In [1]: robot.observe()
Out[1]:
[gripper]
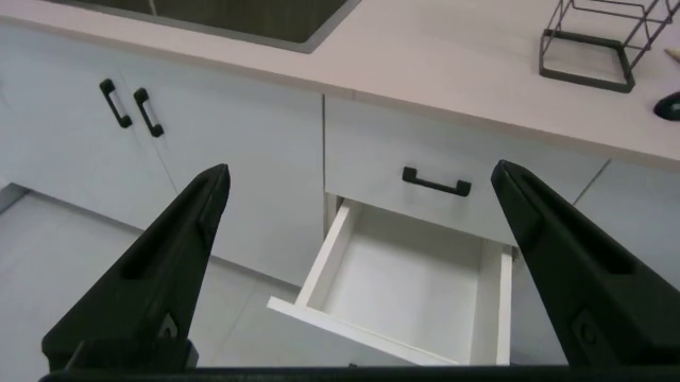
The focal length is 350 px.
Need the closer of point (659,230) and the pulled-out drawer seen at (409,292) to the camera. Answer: Point (659,230)
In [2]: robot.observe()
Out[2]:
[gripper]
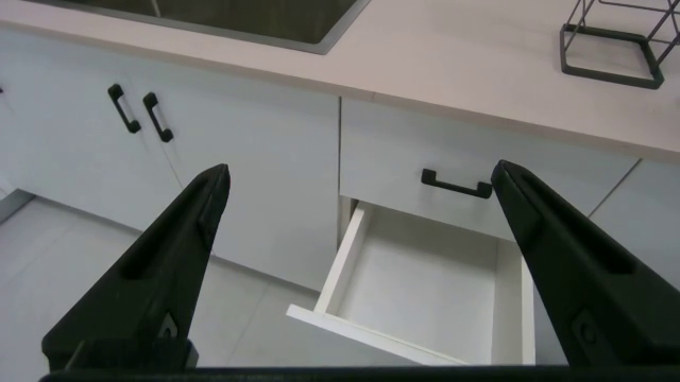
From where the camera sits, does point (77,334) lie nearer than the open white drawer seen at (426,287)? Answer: Yes
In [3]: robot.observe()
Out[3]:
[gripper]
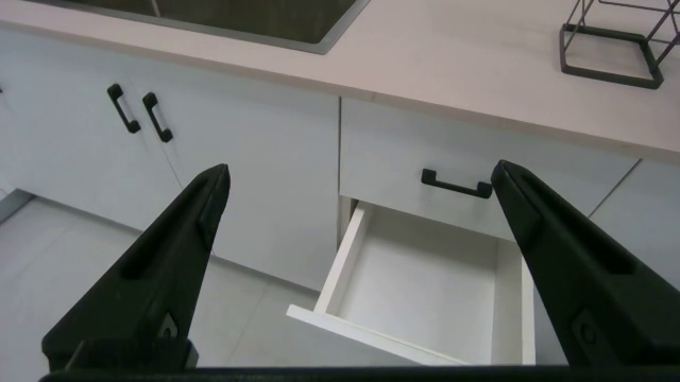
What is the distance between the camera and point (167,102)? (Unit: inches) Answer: 23.8 inches
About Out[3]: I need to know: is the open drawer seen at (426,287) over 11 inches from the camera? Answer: Yes
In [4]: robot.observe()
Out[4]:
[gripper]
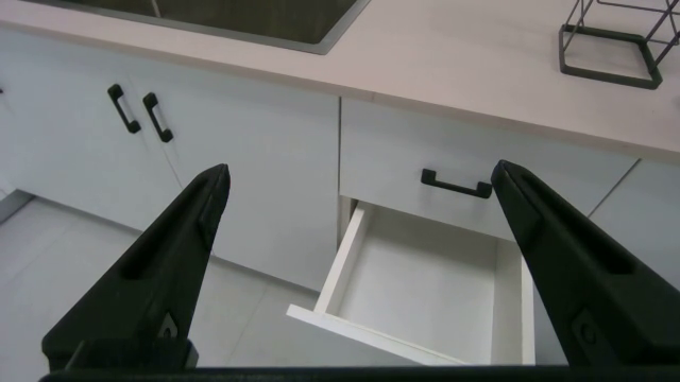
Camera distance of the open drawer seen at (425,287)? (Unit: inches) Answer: 27.8 inches
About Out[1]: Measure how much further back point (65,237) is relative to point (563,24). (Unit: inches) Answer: 17.6 inches
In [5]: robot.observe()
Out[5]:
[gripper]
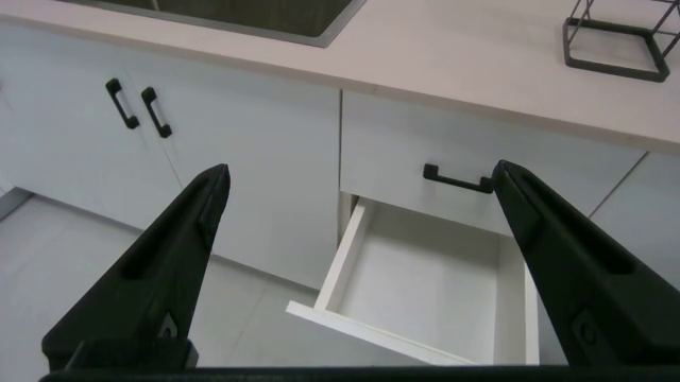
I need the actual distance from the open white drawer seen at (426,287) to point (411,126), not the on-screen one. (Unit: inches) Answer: 14.1 inches
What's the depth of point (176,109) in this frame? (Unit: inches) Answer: 24.1 inches
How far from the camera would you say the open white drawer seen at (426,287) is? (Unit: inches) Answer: 27.4 inches
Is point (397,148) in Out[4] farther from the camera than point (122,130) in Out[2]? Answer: No
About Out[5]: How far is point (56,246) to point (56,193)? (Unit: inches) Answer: 6.6 inches
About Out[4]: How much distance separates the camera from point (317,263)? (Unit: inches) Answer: 32.5 inches
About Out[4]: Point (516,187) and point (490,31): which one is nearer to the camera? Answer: Point (516,187)
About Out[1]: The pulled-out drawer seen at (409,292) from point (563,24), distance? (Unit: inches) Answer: 23.8 inches
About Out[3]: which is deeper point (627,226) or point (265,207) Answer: Point (265,207)
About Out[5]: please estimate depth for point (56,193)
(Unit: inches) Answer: 41.7 inches
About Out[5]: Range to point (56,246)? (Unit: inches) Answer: 42.8 inches
